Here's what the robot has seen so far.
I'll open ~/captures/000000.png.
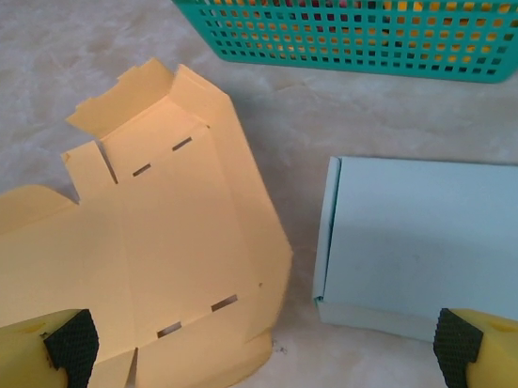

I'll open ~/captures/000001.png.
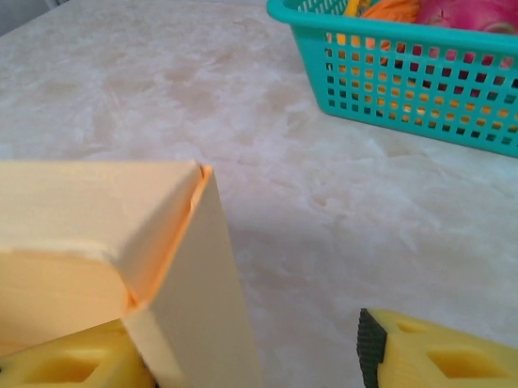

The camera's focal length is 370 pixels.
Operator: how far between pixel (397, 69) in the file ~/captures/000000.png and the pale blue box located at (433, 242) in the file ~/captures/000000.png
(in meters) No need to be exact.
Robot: 0.18 m.
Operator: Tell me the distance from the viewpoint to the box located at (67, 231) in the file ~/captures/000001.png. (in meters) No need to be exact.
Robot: 0.06 m.
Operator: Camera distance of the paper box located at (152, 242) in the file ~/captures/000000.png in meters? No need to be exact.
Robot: 0.30 m.
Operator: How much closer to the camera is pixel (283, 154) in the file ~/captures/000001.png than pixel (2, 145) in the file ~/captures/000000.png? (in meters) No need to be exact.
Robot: 0.09 m.
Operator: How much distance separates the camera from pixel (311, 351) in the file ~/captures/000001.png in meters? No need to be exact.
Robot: 0.20 m.
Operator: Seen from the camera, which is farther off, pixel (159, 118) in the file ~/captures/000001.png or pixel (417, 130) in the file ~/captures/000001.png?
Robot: Pixel (159, 118) in the file ~/captures/000001.png.
